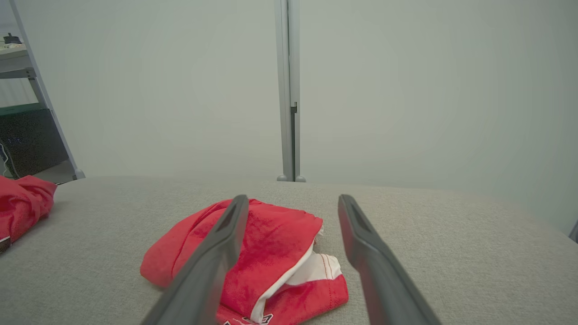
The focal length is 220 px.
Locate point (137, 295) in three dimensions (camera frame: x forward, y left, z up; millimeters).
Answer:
(224, 156, -118)

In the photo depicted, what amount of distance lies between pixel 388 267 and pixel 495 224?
378 mm

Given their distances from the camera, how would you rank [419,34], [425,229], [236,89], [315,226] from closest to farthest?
[315,226] < [425,229] < [419,34] < [236,89]

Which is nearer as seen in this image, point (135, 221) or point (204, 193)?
point (135, 221)

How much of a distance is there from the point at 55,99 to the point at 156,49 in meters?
0.532

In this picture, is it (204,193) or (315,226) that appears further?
(204,193)

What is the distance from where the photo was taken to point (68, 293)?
228mm

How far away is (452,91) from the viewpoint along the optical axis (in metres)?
0.629

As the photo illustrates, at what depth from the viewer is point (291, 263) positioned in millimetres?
193

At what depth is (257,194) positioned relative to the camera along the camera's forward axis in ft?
1.378

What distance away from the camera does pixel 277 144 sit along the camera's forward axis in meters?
0.797

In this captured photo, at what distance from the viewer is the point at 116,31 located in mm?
719

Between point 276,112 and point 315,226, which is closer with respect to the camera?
point 315,226

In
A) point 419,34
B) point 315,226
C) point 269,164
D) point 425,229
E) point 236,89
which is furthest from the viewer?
point 269,164

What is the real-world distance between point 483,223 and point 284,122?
594 mm

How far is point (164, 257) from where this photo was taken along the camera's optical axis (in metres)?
0.216

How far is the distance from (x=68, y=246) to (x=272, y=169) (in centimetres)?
61.0

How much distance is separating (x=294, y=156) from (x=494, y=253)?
62.5cm

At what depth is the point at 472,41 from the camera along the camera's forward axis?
1.883 feet

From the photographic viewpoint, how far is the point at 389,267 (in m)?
0.067

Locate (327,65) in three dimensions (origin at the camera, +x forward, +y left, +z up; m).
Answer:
(0.664, -0.112, 0.345)

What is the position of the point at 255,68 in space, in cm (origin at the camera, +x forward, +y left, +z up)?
(70.4, 11.0, 35.4)

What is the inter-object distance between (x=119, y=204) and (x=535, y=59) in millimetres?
1042
